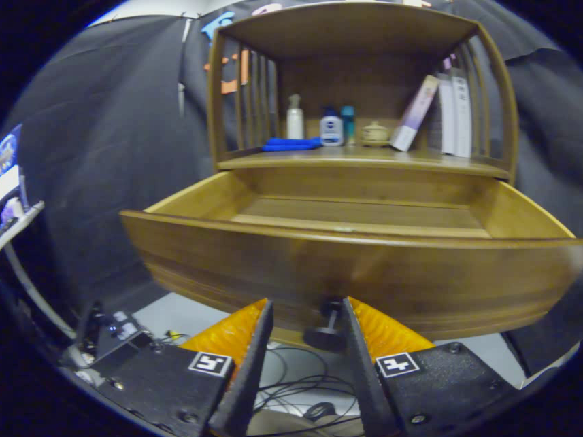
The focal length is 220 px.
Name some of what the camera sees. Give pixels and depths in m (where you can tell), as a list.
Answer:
- wide brown wooden drawer [358, 270]
- blue folded cloth [290, 144]: 0.540 m
- small cream lidded pot [375, 132]: 0.506 m
- white pump bottle [294, 118]: 0.591 m
- small dark round knob [326, 331]
- teal tube [348, 124]: 0.560 m

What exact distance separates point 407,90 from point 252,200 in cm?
57.6

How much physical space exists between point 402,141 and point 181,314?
48.58 inches

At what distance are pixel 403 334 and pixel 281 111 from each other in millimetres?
730

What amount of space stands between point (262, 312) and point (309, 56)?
75.5 centimetres

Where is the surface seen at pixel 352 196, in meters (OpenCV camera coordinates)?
(0.128, -0.053, 0.448)

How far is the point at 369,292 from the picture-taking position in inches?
5.26

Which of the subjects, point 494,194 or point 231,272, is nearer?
point 231,272

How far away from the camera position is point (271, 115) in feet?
1.889

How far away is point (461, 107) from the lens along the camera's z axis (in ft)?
1.014

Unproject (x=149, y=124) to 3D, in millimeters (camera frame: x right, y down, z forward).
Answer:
(-750, -540, 840)

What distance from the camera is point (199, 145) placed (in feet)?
3.465

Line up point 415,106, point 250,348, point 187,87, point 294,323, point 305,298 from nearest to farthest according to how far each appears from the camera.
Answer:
1. point 250,348
2. point 305,298
3. point 294,323
4. point 415,106
5. point 187,87

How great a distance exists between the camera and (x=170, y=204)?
27.4 centimetres

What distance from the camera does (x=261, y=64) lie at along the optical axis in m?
0.486

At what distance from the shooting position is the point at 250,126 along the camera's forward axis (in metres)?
0.500

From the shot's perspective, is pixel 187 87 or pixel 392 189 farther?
pixel 187 87

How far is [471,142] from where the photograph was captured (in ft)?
1.081
